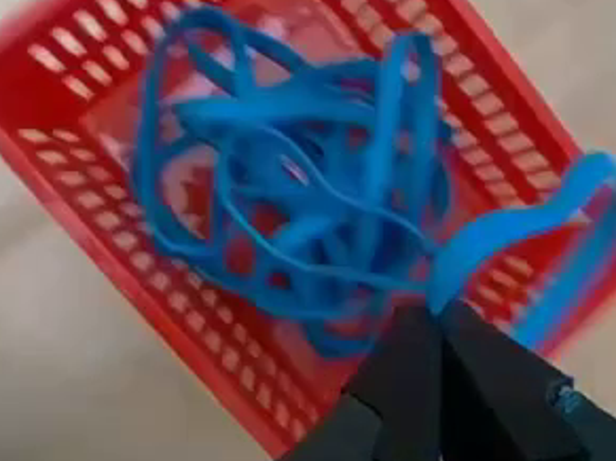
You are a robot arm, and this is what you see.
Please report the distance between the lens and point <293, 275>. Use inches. Somewhere near 8.0 inches.
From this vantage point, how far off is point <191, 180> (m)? It's roughly 0.222 metres from the lens.
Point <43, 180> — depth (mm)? 165 millimetres.
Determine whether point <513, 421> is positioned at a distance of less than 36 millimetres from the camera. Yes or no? no
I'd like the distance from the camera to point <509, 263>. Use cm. That's 22.6 centimetres.
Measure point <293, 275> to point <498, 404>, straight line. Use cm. It's about 13.6 centimetres.
